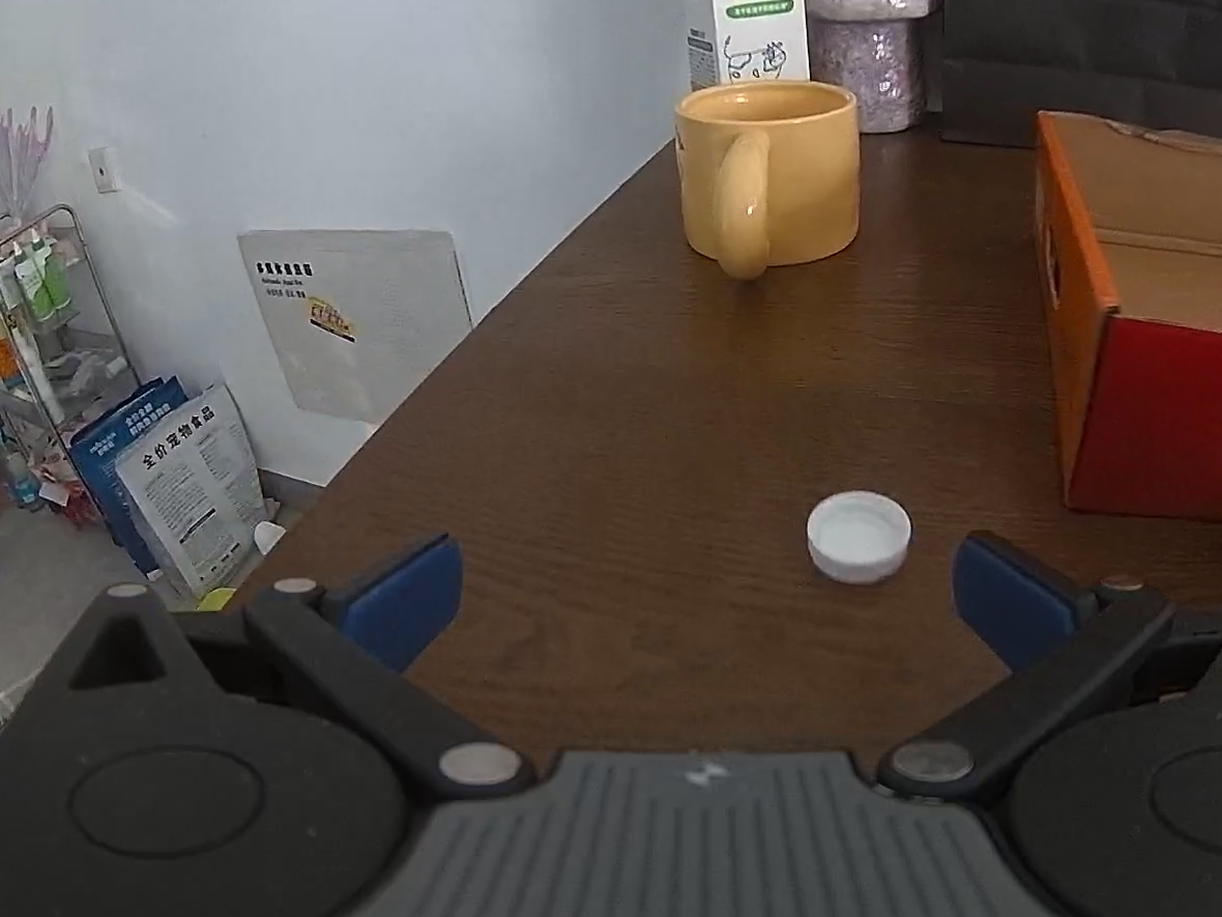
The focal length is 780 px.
- Please state which is smaller in reality, the yellow mug or the white cap located at (854, 533).
= white cap
- Would a robot that picked up the white cap located at (854, 533) and carried it to the yellow mug need to move it farther from the camera or closer to the camera?
= farther
- Answer up or down. In the frame, which way is the yellow mug from the white cap located at (854, 533)?
= up
